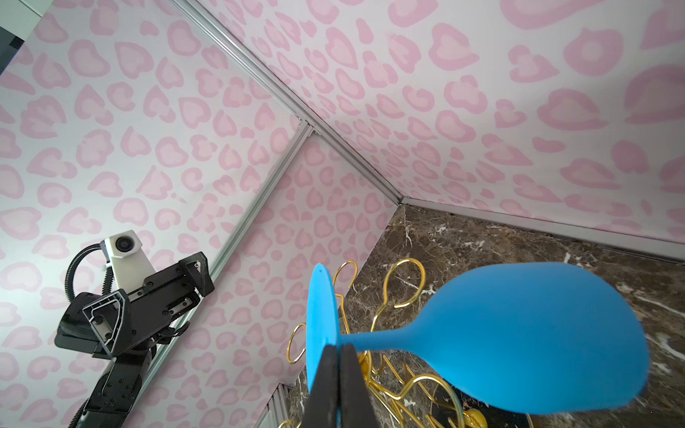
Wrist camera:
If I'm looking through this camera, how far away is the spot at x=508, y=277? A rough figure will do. 0.15 meters
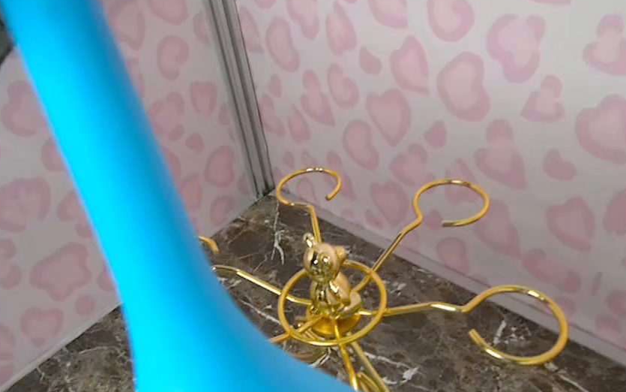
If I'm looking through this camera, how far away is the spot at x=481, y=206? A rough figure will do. 0.66 meters
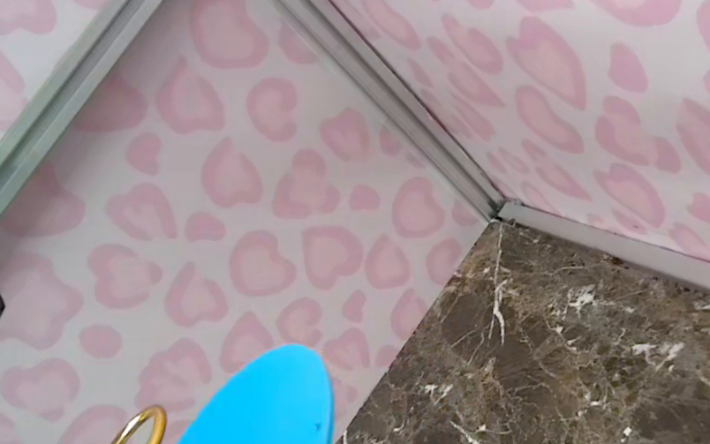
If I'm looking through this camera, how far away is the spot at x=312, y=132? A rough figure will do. 0.71 meters
